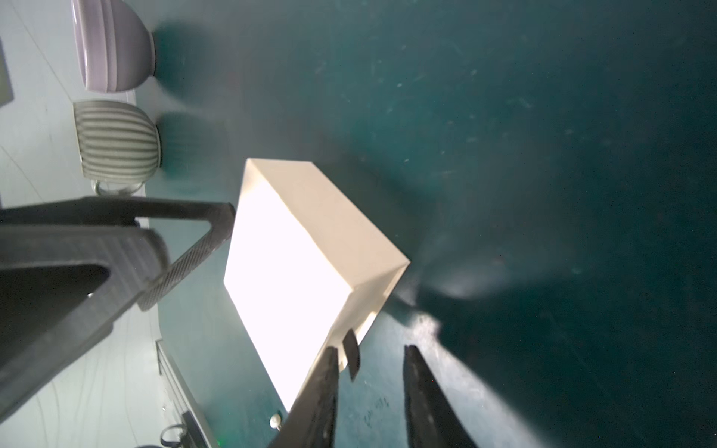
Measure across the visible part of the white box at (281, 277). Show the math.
Physical size ≈ 8.6 cm
Opposite edges: (241, 318), (354, 205)
Apparent size = sqrt((354 - 241)^2 + (318 - 205)^2) = 160 px
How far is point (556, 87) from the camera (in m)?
0.072
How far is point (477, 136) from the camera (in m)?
0.086
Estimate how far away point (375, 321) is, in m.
0.125
